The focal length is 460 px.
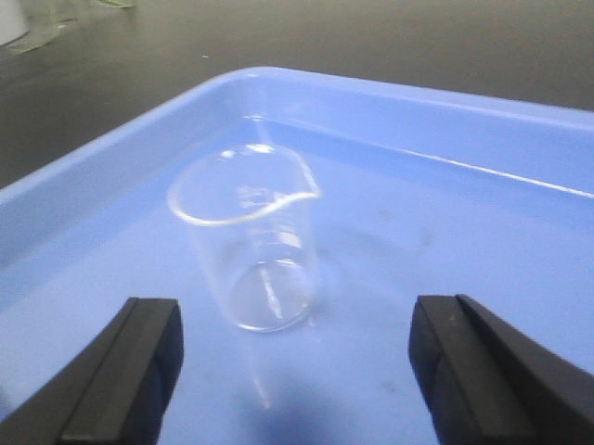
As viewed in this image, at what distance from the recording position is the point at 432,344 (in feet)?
0.306

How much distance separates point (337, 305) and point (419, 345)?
0.307 ft

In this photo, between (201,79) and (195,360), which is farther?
(201,79)

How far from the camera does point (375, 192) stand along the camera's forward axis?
249mm

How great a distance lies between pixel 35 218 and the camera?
242 mm

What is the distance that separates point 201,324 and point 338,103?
15.3 cm

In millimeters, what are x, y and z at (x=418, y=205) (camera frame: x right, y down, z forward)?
(62, -1, 235)

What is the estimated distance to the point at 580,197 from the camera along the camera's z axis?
204 millimetres

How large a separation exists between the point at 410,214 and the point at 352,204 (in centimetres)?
3.1

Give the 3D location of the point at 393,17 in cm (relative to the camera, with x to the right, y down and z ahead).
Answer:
(10.7, -21.1, 51.2)

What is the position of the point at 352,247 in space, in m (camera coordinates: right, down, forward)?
(0.026, 0.019, 0.219)

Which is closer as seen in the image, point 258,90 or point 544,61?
point 258,90

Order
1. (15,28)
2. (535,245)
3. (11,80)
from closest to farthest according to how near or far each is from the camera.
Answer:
(535,245) < (11,80) < (15,28)

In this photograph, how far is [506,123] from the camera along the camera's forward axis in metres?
0.222

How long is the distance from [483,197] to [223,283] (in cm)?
13.4

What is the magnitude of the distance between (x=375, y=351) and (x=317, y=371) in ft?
0.075

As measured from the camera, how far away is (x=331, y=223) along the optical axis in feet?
0.769

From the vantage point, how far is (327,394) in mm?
162

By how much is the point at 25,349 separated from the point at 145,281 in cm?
5.6

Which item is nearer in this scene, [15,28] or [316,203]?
[316,203]

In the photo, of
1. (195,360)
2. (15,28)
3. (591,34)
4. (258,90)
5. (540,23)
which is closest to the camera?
(195,360)

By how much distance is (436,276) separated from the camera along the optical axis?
0.645ft

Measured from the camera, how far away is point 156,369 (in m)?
0.088
